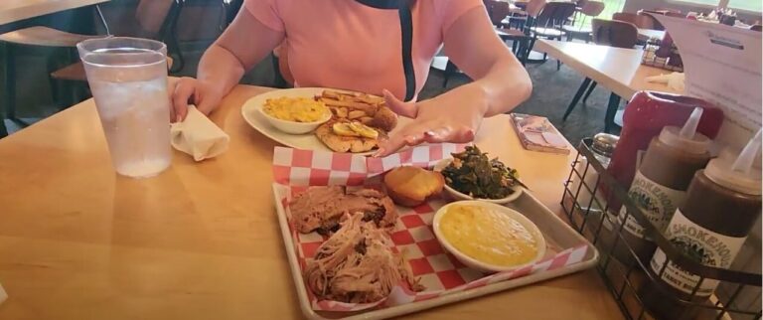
### Judging by depth only, is the glass of water at column 131, row 101 nearer to the viewer than the white oval plate at column 287, row 137?
Yep.

### Distance of the ketchup bottle at column 639, row 139 from the lens? Give it in cm. Round it.
Approx. 56 centimeters.

### Distance between the red and white checkered paper at column 404, row 230 and the ketchup bottle at column 639, row 139 please
Give it in cm. Round it.
Approx. 27 centimeters.

### If I'm looking through this camera, how far away is the barbecue sauce bottle at column 662, row 183? Give it in cm. Round it.
Approx. 51 centimeters.

